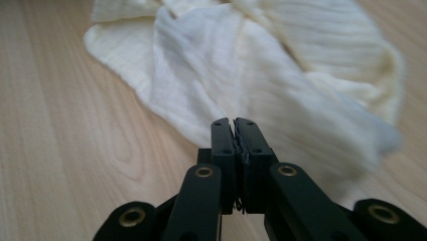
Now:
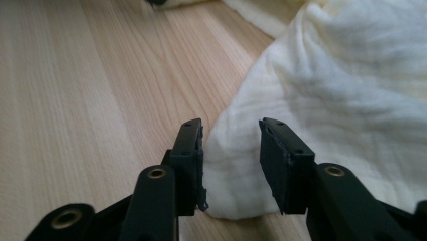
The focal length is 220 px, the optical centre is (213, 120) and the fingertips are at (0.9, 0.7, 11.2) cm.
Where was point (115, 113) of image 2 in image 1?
[52, 145]
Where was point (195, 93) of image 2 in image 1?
[133, 126]
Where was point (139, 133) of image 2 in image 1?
[75, 166]
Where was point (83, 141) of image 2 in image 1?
[16, 174]
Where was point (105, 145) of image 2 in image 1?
[39, 178]
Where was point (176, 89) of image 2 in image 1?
[115, 122]
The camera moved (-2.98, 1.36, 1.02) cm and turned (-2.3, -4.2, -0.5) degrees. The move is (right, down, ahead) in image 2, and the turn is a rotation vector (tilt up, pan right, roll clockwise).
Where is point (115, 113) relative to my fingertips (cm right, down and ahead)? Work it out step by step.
In image 1: (52, 145)
Lens distortion: small
Without the rotation = (52, 145) rotated by (2.3, 4.2, 0.5) degrees = (76, 134)
Shift in x = 76 - 115 = -39 px
Pixels from centre = 76 - 213 = -137 px
Depth = (focal length × move right - pixels from centre × move ahead) / shift = (220 × (-2.98) - (-137) × 1.02) / (-39) = (-655.6 - (-139.74)) / (-39) = -515.86 / (-39) = 13.2 cm
Right of the camera = (x - centre x) × depth / focal length = (115 - 213) × 13.2 / 220 = -5.9 cm
Down from the camera = (y - centre y) × depth / focal length = (113 - 120) × 13.2 / 220 = -0.4 cm
From the fingertips = (right, down, depth) - fingertips = (-5.9, -0.4, 13.2) - (0.9, 0.7, 11.2) = (-6.8, -1.1, 2.0) cm
Between the fingers? no
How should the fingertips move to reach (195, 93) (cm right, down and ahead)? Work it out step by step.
In image 1: (133, 126)
Lens distortion: small
Without the rotation = (133, 126) rotated by (2.3, 4.2, 0.5) degrees = (151, 117)
Shift in x = 151 - 195 = -44 px
Pixels from centre = 151 - 213 = -62 px
Depth = (focal length × move right - pixels from centre × move ahead) / shift = (220 × (-2.98) - (-62) × 1.02) / (-44) = (-655.6 - (-63.24)) / (-44) = -592.36 / (-44) = 13.5 cm
Right of the camera = (x - centre x) × depth / focal length = (195 - 213) × 13.5 / 220 = -1.1 cm
Down from the camera = (y - centre y) × depth / focal length = (93 - 120) × 13.5 / 220 = -1.7 cm
From the fingertips = (right, down, depth) - fingertips = (-1.1, -1.7, 13.5) - (0.9, 0.7, 11.2) = (-2.0, -2.4, 2.3) cm
Between the fingers? no
